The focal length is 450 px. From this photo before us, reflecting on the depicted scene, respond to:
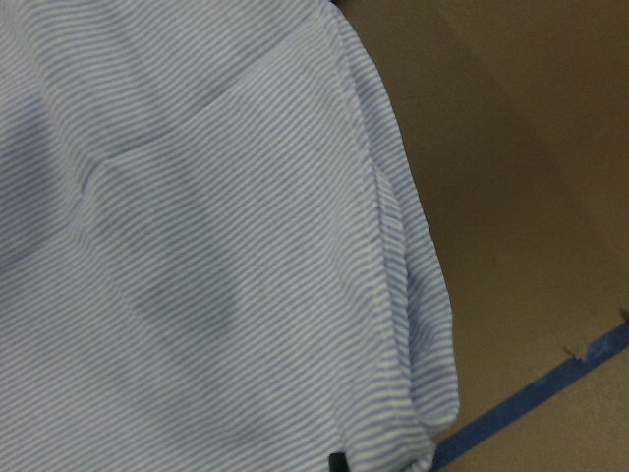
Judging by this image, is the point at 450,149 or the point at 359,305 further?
the point at 450,149

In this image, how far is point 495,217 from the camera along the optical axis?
0.200 m

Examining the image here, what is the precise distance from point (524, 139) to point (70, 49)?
0.199 metres

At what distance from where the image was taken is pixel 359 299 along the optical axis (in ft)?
0.525

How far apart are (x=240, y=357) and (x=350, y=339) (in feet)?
0.182

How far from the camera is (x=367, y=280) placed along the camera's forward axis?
0.159 m

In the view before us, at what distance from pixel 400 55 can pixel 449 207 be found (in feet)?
0.230

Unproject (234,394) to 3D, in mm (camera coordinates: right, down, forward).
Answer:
(-34, 66, 188)

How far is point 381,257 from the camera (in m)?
0.158

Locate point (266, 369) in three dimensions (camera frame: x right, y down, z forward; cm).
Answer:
(-2.0, 5.5, 18.5)

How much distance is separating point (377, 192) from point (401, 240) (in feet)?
0.066

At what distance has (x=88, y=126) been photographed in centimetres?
19.3

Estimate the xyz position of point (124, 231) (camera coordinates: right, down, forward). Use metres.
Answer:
(-0.082, -0.001, 0.194)

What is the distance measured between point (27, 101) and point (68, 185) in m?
0.041

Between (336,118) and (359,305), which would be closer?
(359,305)

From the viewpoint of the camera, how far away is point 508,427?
0.201m

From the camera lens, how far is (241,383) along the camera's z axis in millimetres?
188

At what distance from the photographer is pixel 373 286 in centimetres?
15.7

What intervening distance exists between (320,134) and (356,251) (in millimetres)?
53

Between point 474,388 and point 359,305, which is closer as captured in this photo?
point 359,305

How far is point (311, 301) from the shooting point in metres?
0.179
